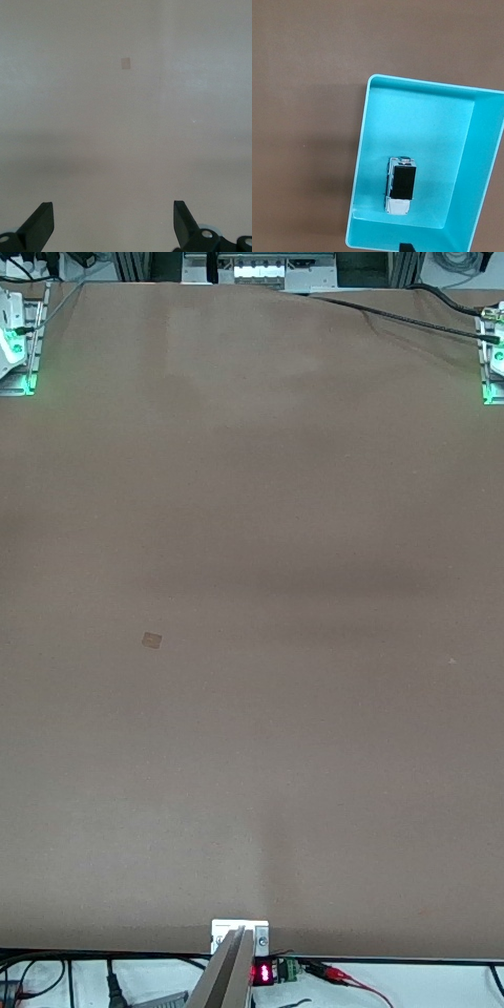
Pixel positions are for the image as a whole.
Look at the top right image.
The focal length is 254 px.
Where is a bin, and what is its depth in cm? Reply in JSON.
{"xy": [489, 164], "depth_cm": 44.5}
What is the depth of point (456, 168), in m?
0.547
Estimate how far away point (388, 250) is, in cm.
48.4
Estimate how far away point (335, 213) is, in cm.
57.4
